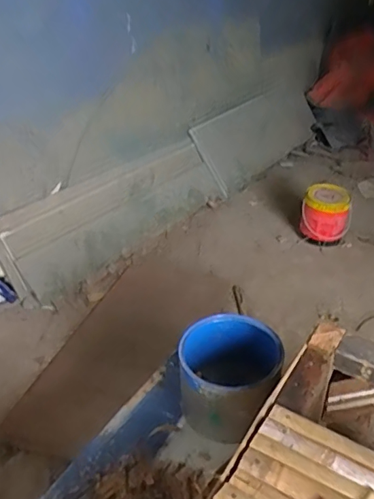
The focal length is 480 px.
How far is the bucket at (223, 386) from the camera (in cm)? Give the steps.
Opposite edges: (230, 313), (230, 444)
Real size ~ 19.6 cm
Size in pixels = 444 - 313 = 131 px
Depth = focal length * real size / size in pixels = 480 * 19.6 / 131 = 71.8 cm
